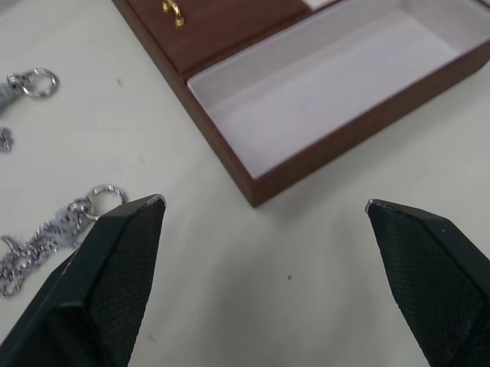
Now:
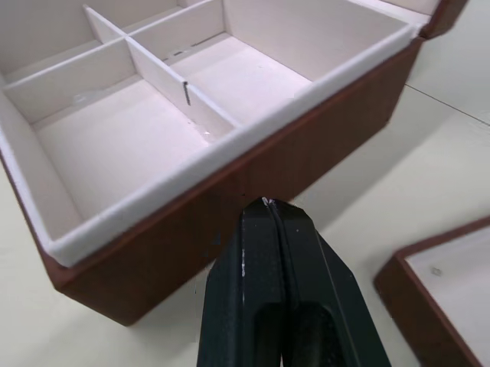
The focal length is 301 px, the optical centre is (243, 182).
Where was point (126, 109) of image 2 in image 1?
out of view
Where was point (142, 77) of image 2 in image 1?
out of view
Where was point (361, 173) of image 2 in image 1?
out of view
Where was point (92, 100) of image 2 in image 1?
out of view
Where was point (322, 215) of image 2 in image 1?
out of view
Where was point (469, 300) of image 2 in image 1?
out of view
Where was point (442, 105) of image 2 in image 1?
out of view
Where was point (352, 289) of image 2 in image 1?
on the gripper
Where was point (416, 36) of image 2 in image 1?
out of view
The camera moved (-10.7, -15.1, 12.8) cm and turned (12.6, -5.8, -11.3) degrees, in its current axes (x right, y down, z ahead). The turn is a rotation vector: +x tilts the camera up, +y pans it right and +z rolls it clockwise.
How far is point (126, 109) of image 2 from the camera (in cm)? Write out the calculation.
In image 1: out of view, so can't triangulate
Depth by eye ≈ 18.7 cm
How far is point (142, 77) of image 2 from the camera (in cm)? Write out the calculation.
In image 1: out of view, so can't triangulate
Depth by eye ≈ 20.1 cm
